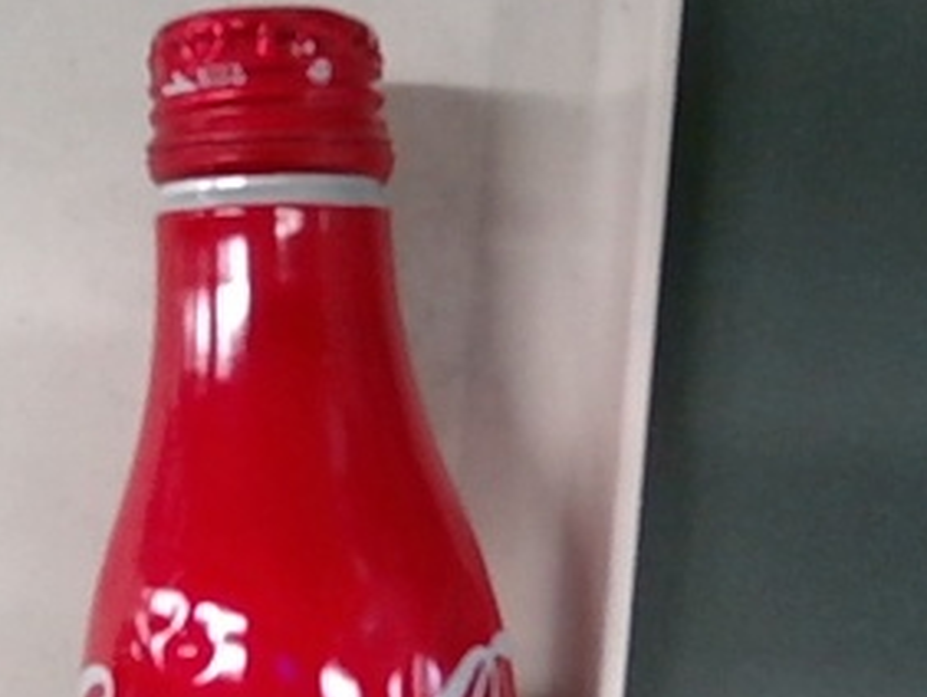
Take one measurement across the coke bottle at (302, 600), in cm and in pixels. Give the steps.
Real span ~ 4.6 cm
Edges: (96, 600), (494, 600)
Apparent span = 494 - 96 = 398 px
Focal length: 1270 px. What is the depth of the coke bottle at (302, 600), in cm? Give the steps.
Depth = focal length * real span / apparent span = 1270 * 4.6 / 398 = 14.7 cm
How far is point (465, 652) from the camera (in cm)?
14.1
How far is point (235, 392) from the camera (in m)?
0.14
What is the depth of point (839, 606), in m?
0.18
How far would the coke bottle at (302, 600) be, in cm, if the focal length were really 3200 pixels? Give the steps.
Depth = focal length * real span / apparent span = 3200 * 4.6 / 398 = 37.0 cm
